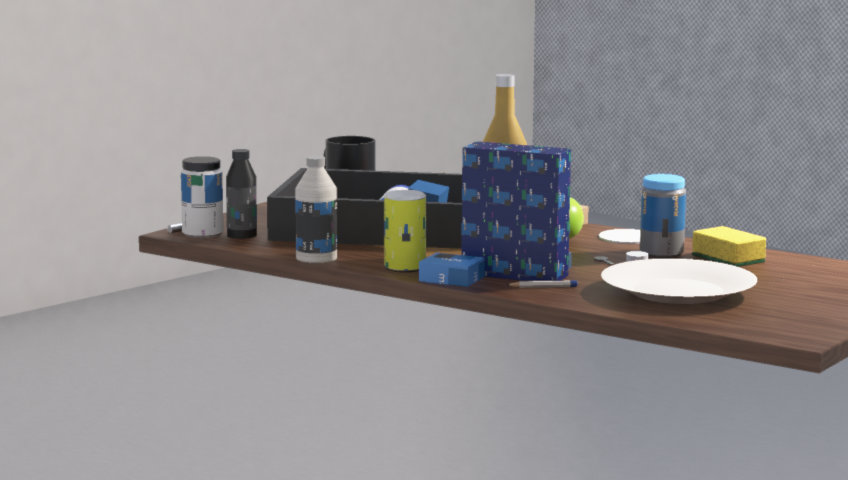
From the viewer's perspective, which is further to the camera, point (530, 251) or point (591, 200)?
point (591, 200)

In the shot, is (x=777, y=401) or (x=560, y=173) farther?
(x=777, y=401)

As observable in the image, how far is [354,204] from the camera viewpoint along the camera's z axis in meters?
3.42

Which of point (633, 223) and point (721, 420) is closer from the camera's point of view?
point (721, 420)

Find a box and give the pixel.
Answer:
(452,269)

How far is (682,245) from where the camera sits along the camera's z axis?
11.006 ft

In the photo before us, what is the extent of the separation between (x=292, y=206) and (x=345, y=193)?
0.25 m

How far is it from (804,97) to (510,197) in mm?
3843

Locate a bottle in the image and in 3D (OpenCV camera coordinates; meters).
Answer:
[241,197], at (-0.307, -0.072, 3.454)

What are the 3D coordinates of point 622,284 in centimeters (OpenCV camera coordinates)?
(30.4, 6.8, 313.5)

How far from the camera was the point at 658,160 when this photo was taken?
7295 millimetres

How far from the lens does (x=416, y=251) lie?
3238mm

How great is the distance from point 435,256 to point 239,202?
41.8 cm

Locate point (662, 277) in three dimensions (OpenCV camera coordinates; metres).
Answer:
(0.372, 0.058, 3.198)

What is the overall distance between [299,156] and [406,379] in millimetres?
1563

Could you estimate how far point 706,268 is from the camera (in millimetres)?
3209

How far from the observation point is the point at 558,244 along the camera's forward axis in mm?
3167

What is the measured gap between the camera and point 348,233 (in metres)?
3.43

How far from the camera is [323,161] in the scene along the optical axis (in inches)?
129.71
